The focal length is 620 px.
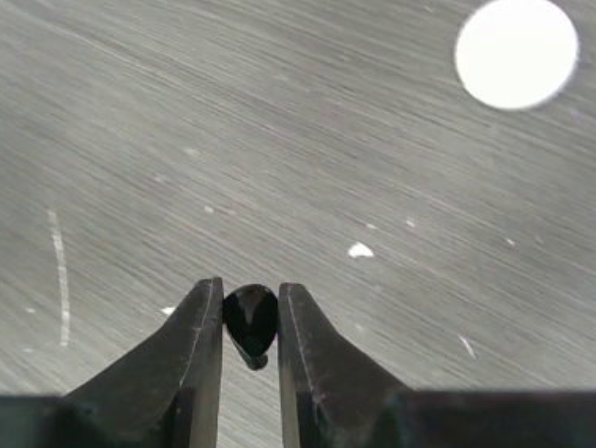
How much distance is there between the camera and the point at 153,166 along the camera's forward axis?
33.6 cm

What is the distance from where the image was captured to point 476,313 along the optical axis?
0.934ft

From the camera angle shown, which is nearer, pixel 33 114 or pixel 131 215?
pixel 131 215

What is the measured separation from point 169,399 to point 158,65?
0.29 m

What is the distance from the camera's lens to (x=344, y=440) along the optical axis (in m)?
0.04

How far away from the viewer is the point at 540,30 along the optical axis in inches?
10.57

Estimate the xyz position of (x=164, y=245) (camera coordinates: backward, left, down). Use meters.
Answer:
(-0.332, 0.072, 0.011)

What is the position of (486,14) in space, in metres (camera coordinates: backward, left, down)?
(-0.275, -0.082, -0.092)

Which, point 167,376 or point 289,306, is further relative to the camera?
point 289,306

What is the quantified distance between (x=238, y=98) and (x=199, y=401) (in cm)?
25.6

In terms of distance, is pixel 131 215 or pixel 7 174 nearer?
pixel 131 215

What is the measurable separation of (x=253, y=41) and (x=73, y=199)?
0.447 ft

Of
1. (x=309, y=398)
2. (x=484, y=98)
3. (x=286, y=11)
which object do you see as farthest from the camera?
(x=286, y=11)

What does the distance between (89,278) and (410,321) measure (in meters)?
0.18

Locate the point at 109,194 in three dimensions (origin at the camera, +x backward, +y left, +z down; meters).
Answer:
(-0.343, 0.106, -0.016)

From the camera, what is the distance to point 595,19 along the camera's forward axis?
0.28m

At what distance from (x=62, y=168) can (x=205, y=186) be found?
0.09m

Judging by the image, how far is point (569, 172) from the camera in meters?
0.28

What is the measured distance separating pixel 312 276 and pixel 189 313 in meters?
0.19

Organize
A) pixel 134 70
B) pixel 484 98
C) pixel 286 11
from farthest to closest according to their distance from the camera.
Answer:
1. pixel 134 70
2. pixel 286 11
3. pixel 484 98

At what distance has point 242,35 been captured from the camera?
32.6 cm

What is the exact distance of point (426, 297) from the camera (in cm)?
29.1

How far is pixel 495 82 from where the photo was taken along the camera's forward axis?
0.898ft
